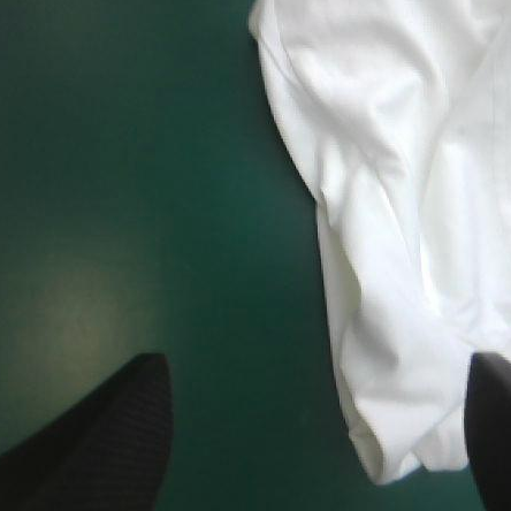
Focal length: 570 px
<question>which way to nudge the arm for the sleeve, left or right</question>
<answer>right</answer>
<question>How much space is there between your fingertips and the T-shirt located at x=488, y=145?</question>
<answer>about 200 mm</answer>
<question>how far in front of the tool tip is the sleeve, along the approach</question>
<answer>about 199 mm</answer>
